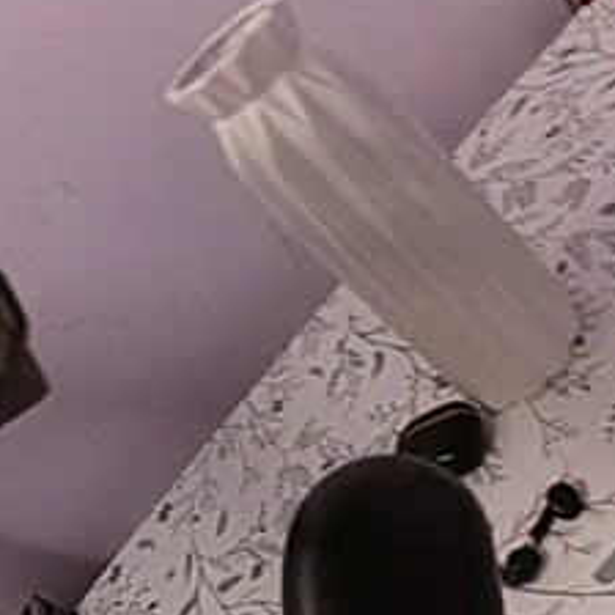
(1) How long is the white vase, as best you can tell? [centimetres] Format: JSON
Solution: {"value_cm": 24.6}
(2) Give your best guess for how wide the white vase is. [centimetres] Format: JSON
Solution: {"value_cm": 7.8}
